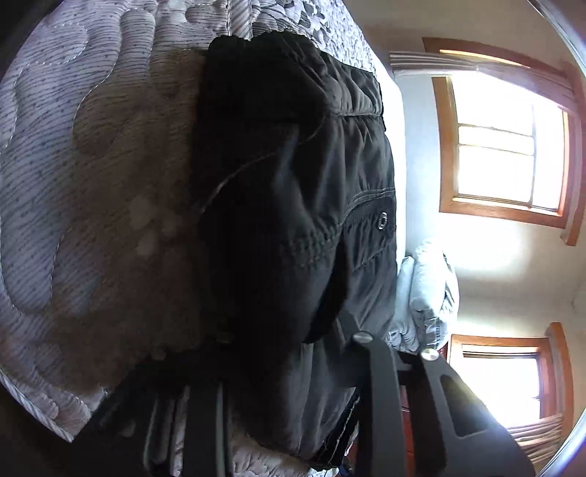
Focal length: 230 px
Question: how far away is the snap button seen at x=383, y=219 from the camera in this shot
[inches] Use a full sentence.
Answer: Looking through the camera, the snap button seen at x=383, y=219 is about 7.3 inches away.

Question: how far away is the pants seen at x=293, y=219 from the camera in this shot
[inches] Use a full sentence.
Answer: Looking through the camera, the pants seen at x=293, y=219 is about 3.3 inches away.

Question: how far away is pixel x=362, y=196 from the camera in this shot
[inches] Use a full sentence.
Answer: Looking through the camera, pixel x=362, y=196 is about 5.8 inches away.

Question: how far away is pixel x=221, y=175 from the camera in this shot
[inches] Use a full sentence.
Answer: Looking through the camera, pixel x=221, y=175 is about 3.3 inches away.

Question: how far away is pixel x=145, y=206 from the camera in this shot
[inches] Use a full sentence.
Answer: Looking through the camera, pixel x=145, y=206 is about 2.7 inches away.

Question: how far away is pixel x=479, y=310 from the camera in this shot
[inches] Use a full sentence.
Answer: Looking through the camera, pixel x=479, y=310 is about 88.4 inches away.

